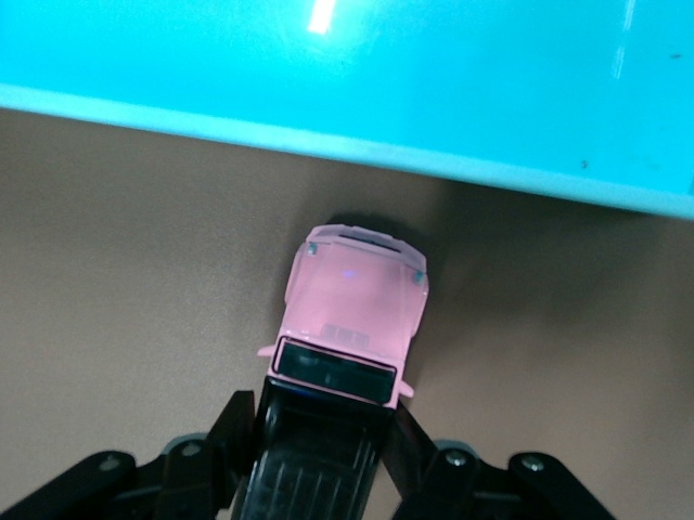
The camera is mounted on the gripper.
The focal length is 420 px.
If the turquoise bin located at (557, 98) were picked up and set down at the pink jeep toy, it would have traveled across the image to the left.
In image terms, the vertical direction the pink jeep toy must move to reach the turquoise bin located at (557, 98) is up.
